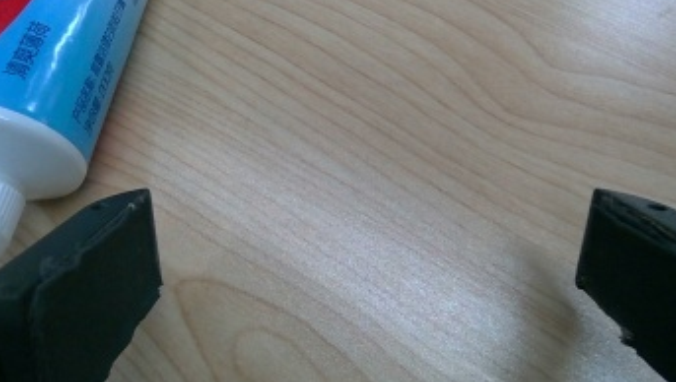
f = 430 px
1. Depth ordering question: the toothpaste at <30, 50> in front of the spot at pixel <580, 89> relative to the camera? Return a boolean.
True
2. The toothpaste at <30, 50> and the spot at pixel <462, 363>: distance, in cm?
12 cm.
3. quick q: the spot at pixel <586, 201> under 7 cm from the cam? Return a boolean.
False
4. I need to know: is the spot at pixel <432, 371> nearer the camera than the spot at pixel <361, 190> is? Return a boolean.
True
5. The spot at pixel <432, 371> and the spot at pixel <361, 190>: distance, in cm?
5 cm.
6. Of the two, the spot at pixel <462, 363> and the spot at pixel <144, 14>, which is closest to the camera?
The spot at pixel <462, 363>.
